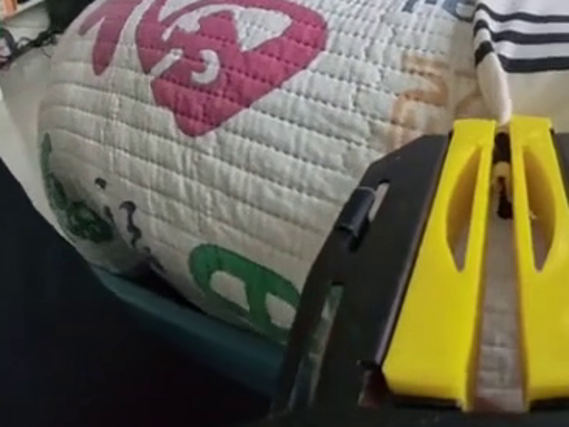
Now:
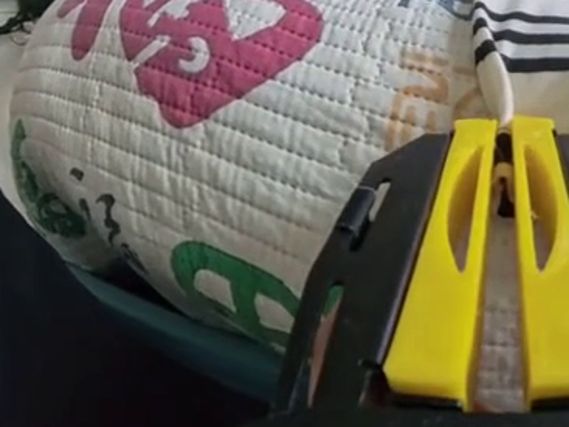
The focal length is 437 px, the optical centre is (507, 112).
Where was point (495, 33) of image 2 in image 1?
[495, 34]
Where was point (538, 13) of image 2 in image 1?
[541, 12]
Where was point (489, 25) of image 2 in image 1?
[489, 26]
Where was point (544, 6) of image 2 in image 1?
[548, 5]
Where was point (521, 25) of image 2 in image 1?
[523, 25]
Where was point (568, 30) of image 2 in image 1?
out of view
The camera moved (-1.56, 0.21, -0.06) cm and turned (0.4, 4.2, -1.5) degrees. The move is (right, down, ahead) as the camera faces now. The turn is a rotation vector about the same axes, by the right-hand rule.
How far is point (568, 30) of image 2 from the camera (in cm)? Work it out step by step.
Match in image 1: out of view, so can't triangulate
Depth: about 29.0 cm
